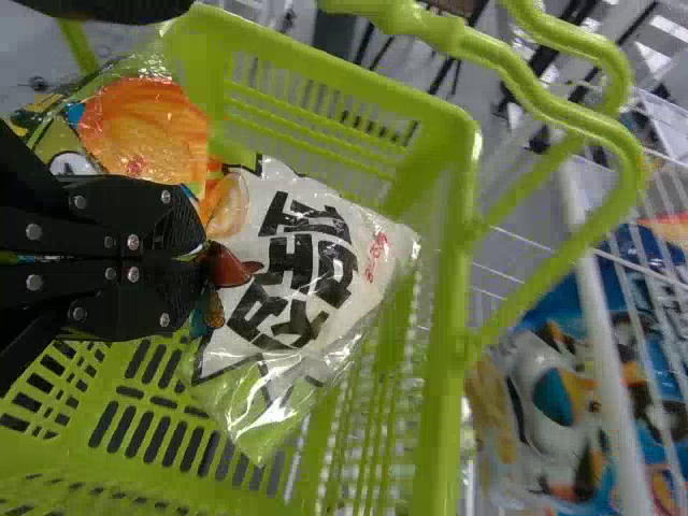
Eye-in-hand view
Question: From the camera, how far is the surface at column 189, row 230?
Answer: about 15 centimeters

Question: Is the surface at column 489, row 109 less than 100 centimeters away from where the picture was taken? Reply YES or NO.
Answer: NO

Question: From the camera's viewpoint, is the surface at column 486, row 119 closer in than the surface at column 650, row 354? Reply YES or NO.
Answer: NO

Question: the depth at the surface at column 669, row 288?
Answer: about 37 centimeters

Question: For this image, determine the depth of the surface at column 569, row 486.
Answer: about 36 centimeters

